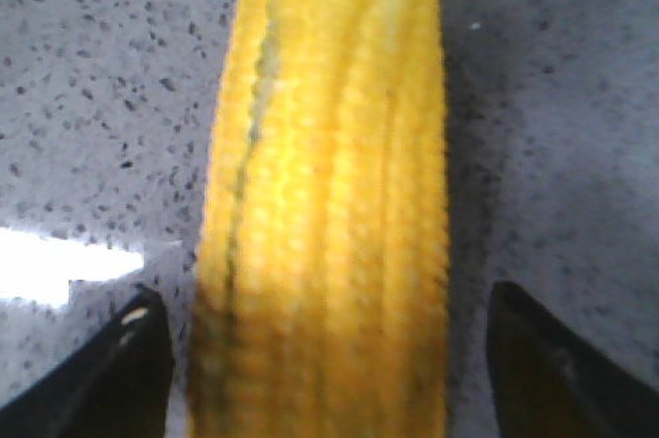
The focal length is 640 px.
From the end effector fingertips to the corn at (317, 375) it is 0.5 inches.
